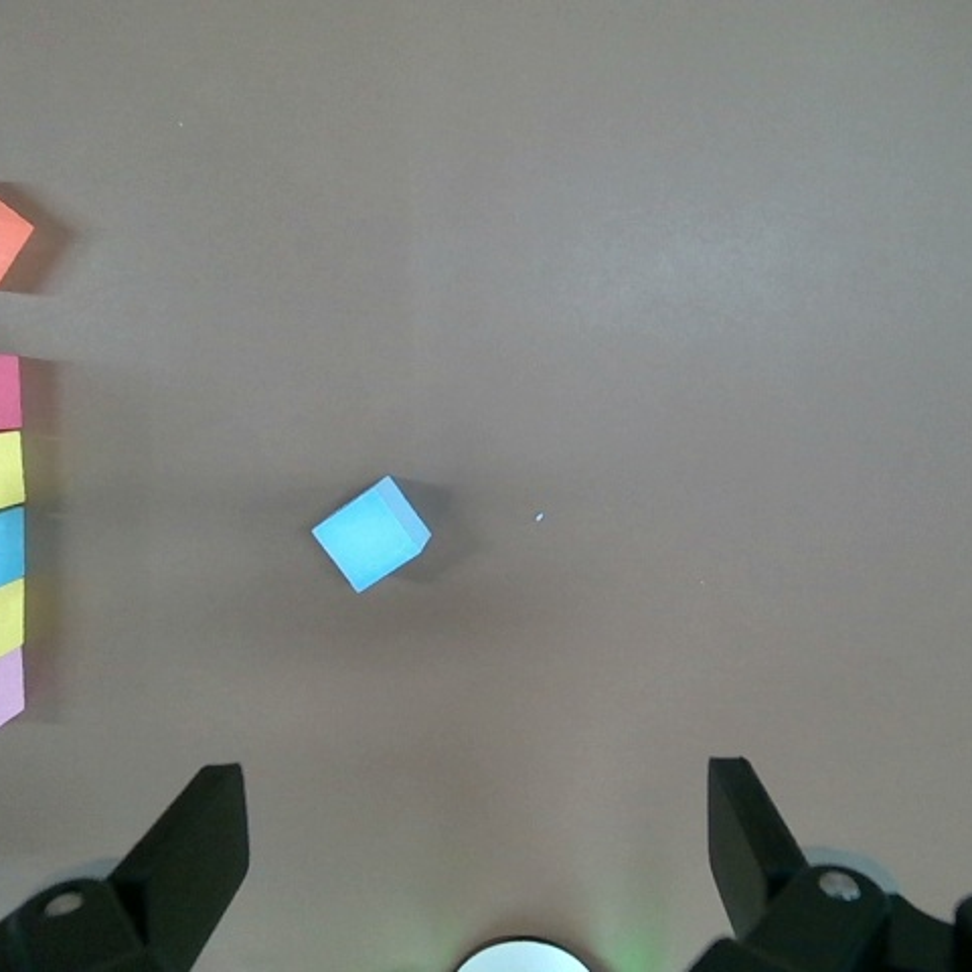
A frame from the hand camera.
**Is the blue block seen at (x=373, y=535) less than 12 in from where the fingers end?**
No.

